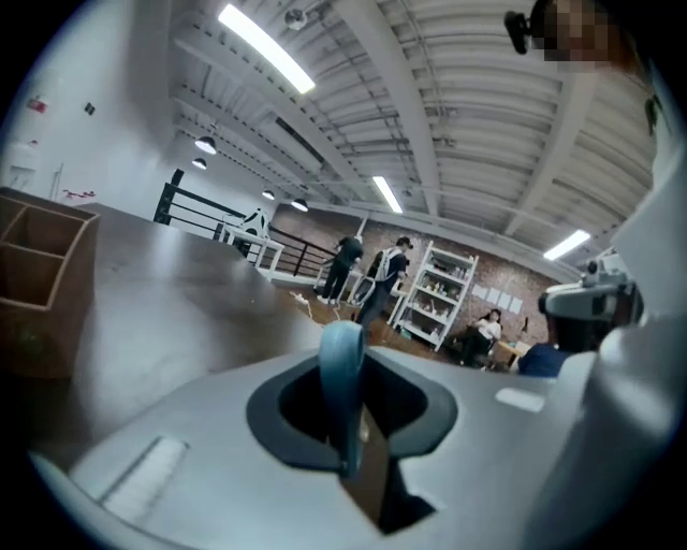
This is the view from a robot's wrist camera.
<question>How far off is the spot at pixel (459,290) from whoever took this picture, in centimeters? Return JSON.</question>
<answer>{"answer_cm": 294.3}</answer>
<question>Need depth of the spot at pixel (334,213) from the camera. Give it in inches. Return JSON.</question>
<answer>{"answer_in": 203.2}</answer>
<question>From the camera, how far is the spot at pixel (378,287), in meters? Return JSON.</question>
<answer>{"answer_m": 2.190}</answer>
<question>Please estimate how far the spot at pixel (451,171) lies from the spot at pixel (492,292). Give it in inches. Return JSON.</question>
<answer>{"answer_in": 103.4}</answer>
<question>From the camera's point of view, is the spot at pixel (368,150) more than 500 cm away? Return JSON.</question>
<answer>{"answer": false}</answer>
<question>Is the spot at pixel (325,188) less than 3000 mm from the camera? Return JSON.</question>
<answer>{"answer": false}</answer>
